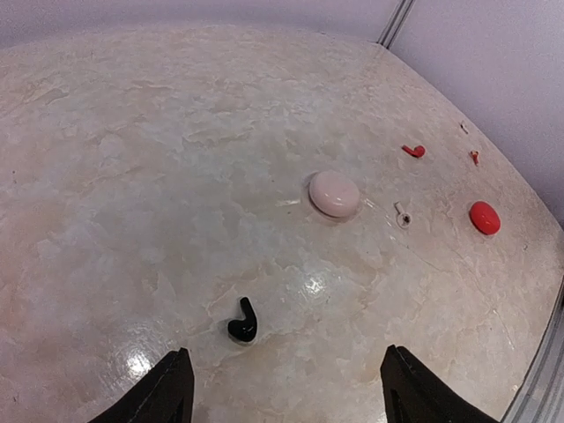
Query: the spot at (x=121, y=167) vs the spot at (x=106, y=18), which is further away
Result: the spot at (x=106, y=18)
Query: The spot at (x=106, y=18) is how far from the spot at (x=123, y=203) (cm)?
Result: 41.8 centimetres
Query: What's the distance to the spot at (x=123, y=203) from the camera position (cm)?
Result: 22.3 centimetres
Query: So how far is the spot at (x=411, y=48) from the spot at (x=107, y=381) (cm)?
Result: 95.9 centimetres
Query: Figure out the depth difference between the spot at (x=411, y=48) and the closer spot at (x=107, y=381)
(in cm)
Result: 61.0 centimetres
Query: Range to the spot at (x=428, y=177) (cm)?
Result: 38.2 centimetres
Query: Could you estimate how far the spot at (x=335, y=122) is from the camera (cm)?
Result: 38.6 centimetres
